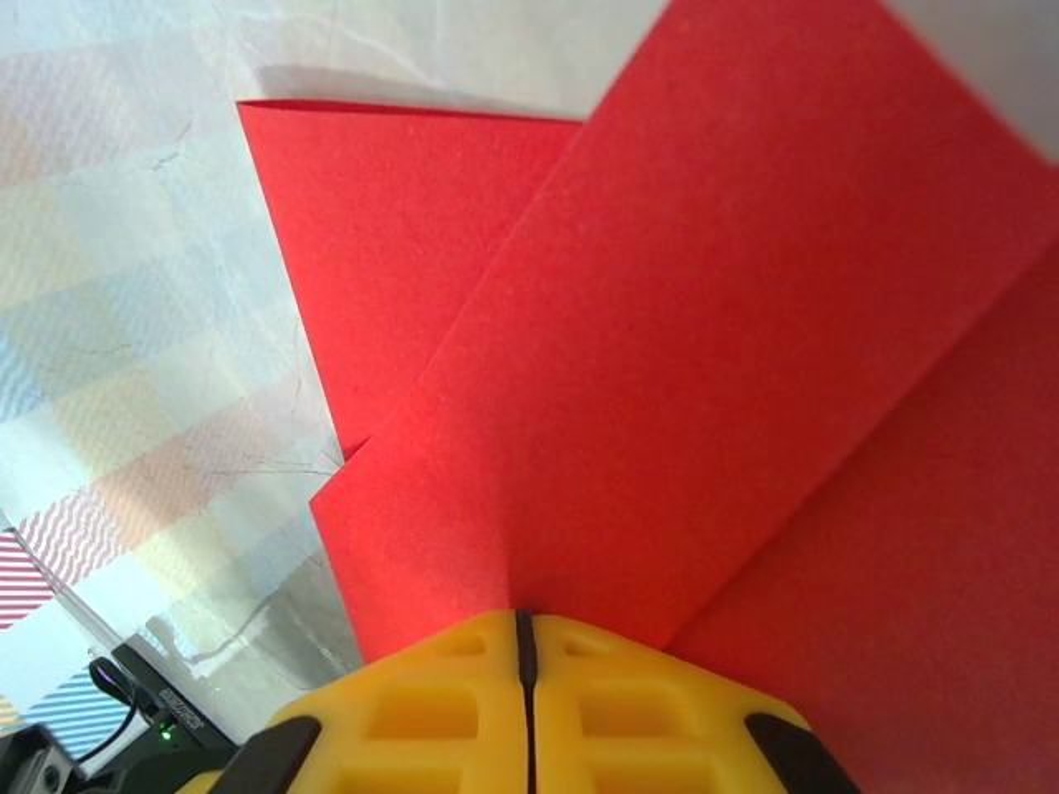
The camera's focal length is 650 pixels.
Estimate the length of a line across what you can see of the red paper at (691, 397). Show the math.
True span ≈ 3.4 cm
Edge pixels: (516, 230), (800, 501)
Span in pixels = √((800 − 516)² + (501 − 230)²) = 393 px
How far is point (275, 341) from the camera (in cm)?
9.8
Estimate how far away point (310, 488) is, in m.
0.118
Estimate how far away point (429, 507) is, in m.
0.090
